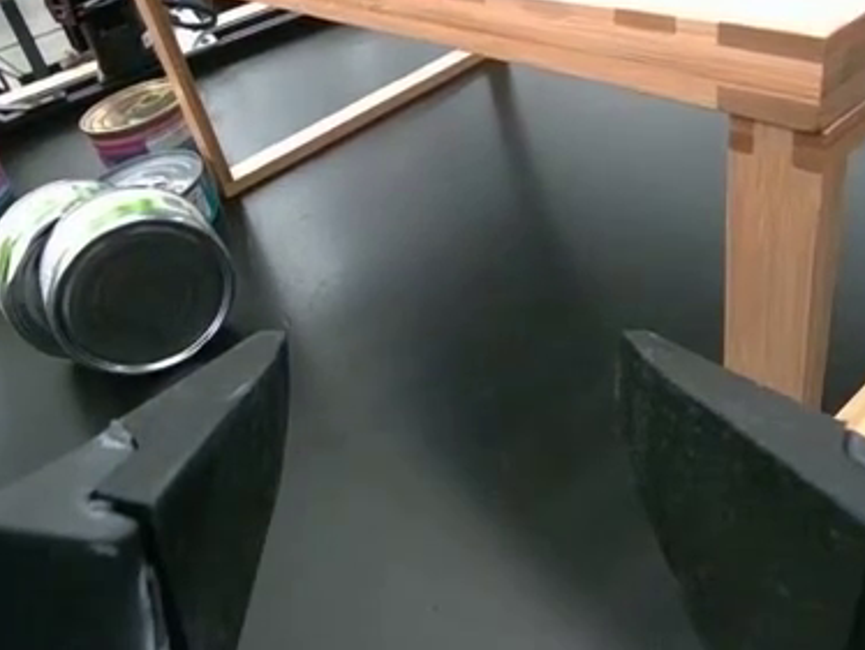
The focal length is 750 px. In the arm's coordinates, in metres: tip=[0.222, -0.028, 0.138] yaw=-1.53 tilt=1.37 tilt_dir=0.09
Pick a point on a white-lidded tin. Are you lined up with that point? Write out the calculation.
White-lidded tin: pixel (137, 276)
Going straight down, the gripper lands: below the picture
Gap right in the picture ~ -0.148 m
Gap up in the picture ~ 0.194 m
Picture right, in the arm's axes = (cos(yaw), sin(yaw)) = (cos(-1.53), sin(-1.53)) = (0.041, -0.999)
Picture up, in the arm's axes = (-sin(yaw), cos(yaw)) = (0.999, 0.041)
Move = gap right * picture right + gap up * picture up = -0.148 * (0.041, -0.999) + 0.194 * (0.999, 0.041) = (0.188, 0.156) m
Target = tip + move = (0.222, -0.028) + (0.188, 0.156) = (0.410, 0.128) m
Distance to move = sqrt(0.188**2 + 0.156**2) = 0.244 m
Lined up (within 0.02 m)? 0.244 >= 0.02, so no
